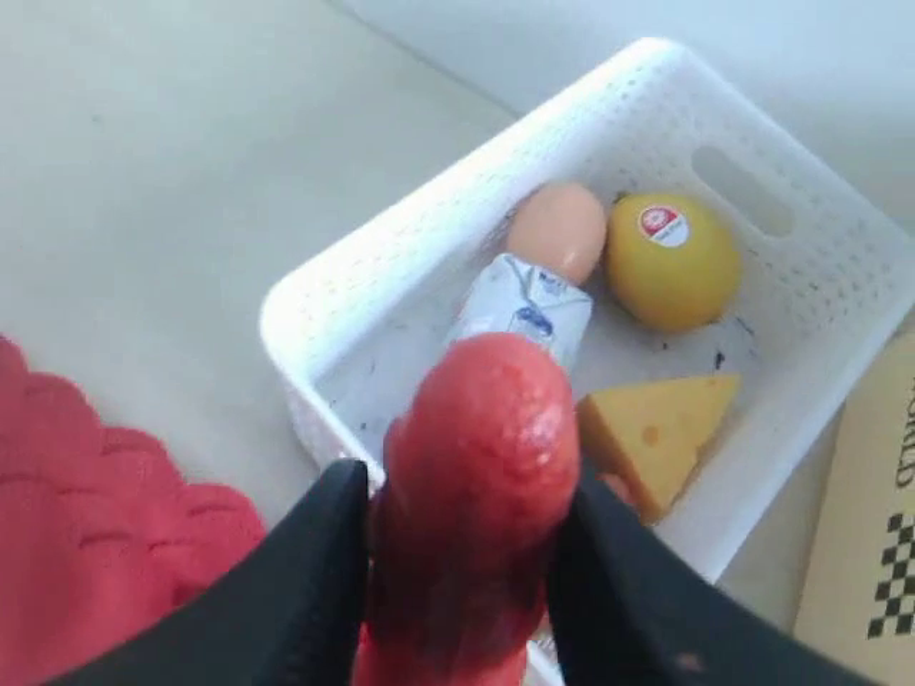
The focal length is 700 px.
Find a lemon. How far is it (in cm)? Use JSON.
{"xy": [671, 262], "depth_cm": 29.6}
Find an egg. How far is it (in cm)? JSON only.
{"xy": [559, 229], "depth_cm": 30.1}
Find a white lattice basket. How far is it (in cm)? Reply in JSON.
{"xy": [358, 273], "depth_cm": 23.6}
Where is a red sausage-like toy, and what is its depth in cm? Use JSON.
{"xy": [479, 445], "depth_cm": 8.3}
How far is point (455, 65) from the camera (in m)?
0.375
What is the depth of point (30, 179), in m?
0.300
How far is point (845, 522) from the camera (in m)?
0.273
